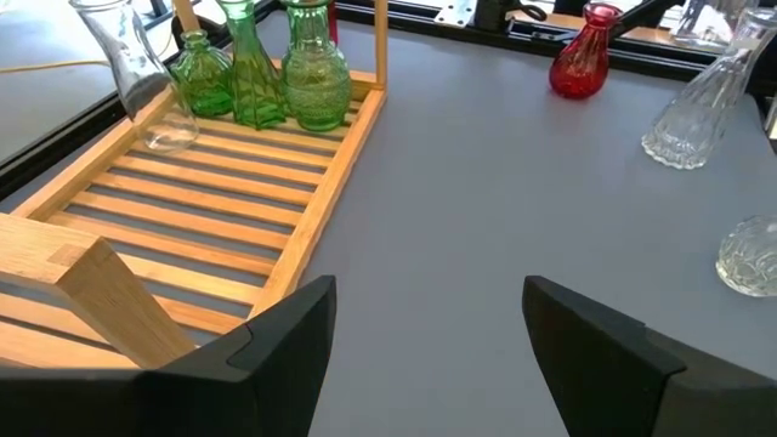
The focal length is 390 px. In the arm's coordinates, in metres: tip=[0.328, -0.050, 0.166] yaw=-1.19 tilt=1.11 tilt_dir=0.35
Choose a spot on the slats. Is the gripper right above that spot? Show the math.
Slats: pixel (249, 143)
Spot straight below the gripper: below the image
Gap right in the image ≈ -0.151 m
Gap up in the image ≈ 0.285 m
Image right, in the arm's axes = (cos(yaw), sin(yaw)) = (cos(-1.19), sin(-1.19)) = (0.372, -0.928)
Image up, in the arm's axes = (-sin(yaw), cos(yaw)) = (0.928, 0.372)
Move = gap right · image right + gap up · image up = -0.151 · (0.372, -0.928) + 0.285 · (0.928, 0.372) = (0.208, 0.246) m
New position = tip + move = (0.328, -0.050) + (0.208, 0.246) = (0.536, 0.196) m
Distance to move = √(0.208² + 0.246²) = 0.322 m
Lined up (within 0.02 m)? 0.322 ≥ 0.02, so no
